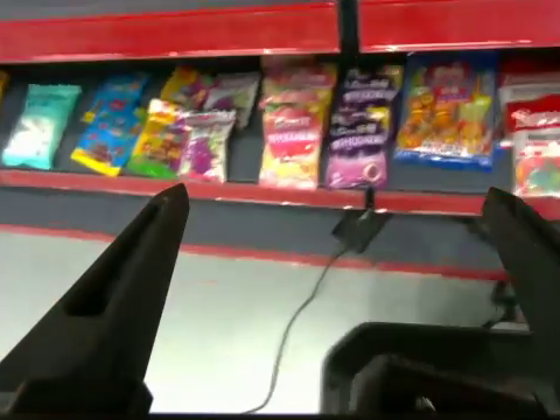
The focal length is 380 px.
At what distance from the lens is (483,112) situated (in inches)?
24.45

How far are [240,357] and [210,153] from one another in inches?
26.40

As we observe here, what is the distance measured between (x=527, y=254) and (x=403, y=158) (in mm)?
578

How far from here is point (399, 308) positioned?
3.468 feet

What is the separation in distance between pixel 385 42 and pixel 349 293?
2.914ft

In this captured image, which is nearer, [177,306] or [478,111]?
[478,111]

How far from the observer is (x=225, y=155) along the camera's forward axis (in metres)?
0.751

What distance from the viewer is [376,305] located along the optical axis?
1.074 metres

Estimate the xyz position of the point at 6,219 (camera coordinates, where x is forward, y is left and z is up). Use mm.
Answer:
(1489, 1006, -38)

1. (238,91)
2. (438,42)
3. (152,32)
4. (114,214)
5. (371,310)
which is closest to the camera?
(438,42)

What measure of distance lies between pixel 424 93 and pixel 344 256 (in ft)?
1.723

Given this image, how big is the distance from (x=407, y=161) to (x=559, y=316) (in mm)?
601

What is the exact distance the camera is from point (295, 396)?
1081 mm

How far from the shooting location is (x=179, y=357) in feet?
3.912

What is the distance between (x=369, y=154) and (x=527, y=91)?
0.284m

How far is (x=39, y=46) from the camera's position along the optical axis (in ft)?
1.380

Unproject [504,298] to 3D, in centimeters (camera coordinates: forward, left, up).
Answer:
(98.1, -60.8, -23.9)

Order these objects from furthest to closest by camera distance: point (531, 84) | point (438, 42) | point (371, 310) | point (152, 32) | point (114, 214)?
point (114, 214) > point (371, 310) > point (531, 84) > point (152, 32) > point (438, 42)

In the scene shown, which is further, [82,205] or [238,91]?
[82,205]

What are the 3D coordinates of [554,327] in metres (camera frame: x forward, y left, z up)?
(0.085, -0.065, -0.028)

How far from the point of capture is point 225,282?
1.199 metres

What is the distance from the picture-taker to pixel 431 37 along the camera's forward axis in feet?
0.959

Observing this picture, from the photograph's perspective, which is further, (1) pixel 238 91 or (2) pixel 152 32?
(1) pixel 238 91
